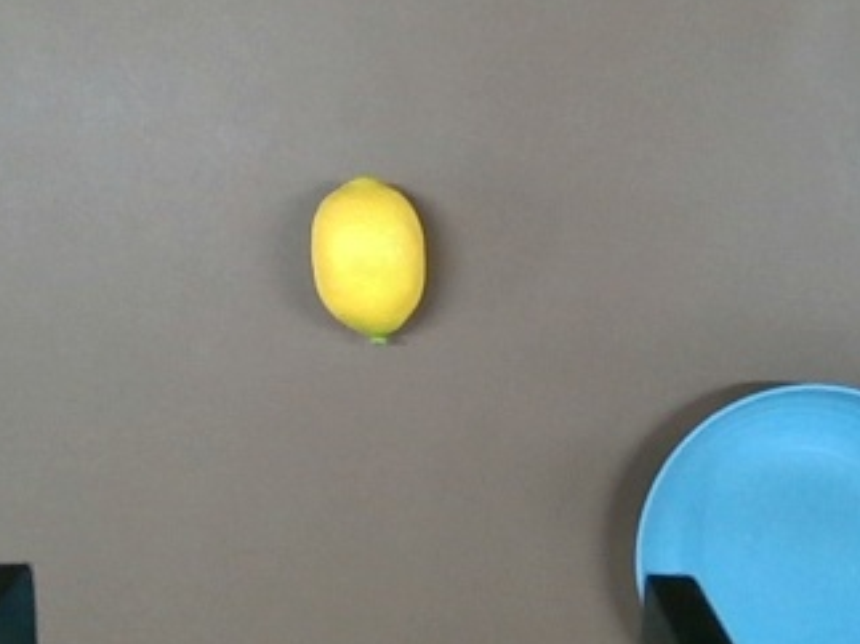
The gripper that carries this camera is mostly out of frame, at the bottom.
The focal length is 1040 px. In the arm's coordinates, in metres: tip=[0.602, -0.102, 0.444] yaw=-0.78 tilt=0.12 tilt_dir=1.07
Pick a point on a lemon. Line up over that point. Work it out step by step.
Lemon: at (371, 243)
Where the gripper would land: (415, 358)
Error right in the image ≈ -0.021 m
Error up in the image ≈ 0.068 m
Image right, in the arm's axes = (cos(yaw), sin(yaw)) = (cos(-0.78), sin(-0.78)) = (0.711, -0.703)
Image up, in the arm's axes = (-sin(yaw), cos(yaw)) = (0.703, 0.711)
Move = error right · image right + error up · image up = -0.021 · (0.711, -0.703) + 0.068 · (0.703, 0.711) = (0.033, 0.063) m
Goal = tip + move = (0.602, -0.102) + (0.033, 0.063) = (0.635, -0.039) m
Distance to move = √(0.033² + 0.063²) = 0.071 m
Lined up already (within 0.02 m)? 0.071 ≥ 0.02, so no
